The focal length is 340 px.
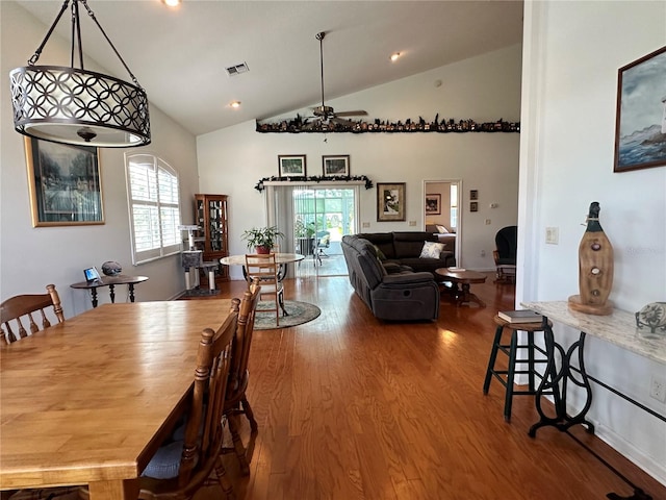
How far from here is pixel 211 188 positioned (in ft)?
23.0

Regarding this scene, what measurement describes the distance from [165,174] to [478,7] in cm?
519

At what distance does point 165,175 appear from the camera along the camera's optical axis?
5422 mm

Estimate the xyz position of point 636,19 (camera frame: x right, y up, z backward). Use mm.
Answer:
(1511, 1148, -1678)

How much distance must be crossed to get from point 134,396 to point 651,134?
2.45 m

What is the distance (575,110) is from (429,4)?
3.12 m

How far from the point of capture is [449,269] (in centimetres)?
537

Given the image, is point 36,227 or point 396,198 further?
point 396,198

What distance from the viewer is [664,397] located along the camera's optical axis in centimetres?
160

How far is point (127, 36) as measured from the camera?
3.23 m

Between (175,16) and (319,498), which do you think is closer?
(319,498)

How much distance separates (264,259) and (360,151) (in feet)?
13.1

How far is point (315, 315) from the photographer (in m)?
4.47

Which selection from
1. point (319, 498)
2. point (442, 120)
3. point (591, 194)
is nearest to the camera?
point (319, 498)

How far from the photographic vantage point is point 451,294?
17.6 feet

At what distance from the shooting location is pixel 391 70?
6.32 metres

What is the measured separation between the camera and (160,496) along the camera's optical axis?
1.07 meters

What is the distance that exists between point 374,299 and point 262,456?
242 cm

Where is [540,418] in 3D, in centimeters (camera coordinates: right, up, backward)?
(127, -103, -207)

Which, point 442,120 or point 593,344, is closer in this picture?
point 593,344

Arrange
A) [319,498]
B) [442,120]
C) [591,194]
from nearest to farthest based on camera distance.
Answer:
[319,498], [591,194], [442,120]

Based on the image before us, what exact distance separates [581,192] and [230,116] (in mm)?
5851

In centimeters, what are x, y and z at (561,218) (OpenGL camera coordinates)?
(148, 21, -218)
